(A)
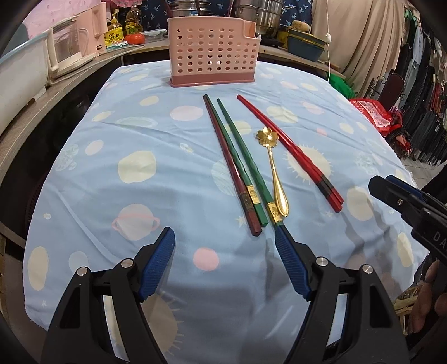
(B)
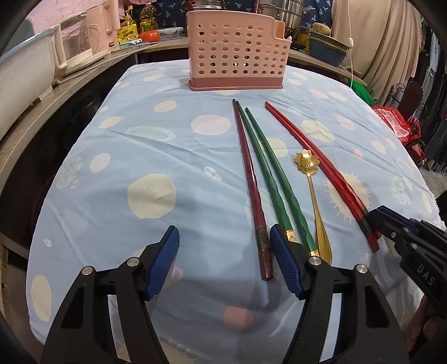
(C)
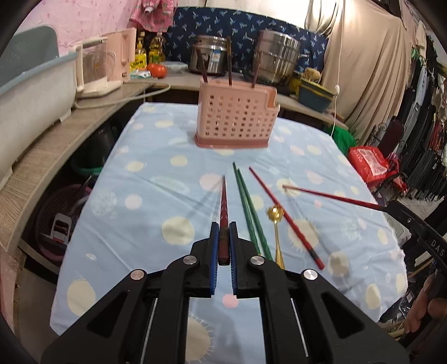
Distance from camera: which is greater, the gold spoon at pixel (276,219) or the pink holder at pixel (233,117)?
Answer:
The pink holder.
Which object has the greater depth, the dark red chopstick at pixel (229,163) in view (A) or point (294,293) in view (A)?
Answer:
I think the dark red chopstick at pixel (229,163) in view (A).
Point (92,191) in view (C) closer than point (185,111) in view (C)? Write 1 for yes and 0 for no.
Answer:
1
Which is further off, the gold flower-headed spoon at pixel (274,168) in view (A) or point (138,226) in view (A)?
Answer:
It's the gold flower-headed spoon at pixel (274,168) in view (A).
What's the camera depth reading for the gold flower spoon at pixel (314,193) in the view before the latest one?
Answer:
Maybe 14.7 cm.
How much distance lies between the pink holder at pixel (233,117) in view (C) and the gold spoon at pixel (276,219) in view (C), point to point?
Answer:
Estimated: 22.1 cm.
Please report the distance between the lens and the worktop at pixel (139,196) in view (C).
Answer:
About 25.7 cm.
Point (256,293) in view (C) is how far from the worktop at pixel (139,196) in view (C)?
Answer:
Close to 24.7 cm.
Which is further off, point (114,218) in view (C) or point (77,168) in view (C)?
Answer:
Point (77,168) in view (C) is further away.
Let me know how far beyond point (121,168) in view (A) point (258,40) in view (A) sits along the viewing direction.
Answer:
Point (258,40) in view (A) sits 9.7 cm further back.
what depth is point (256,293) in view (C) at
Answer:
It's about 6.2 cm away.
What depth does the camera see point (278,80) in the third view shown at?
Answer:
I'd say 83.7 cm.
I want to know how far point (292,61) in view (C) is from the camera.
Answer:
Somewhere near 74.8 cm.
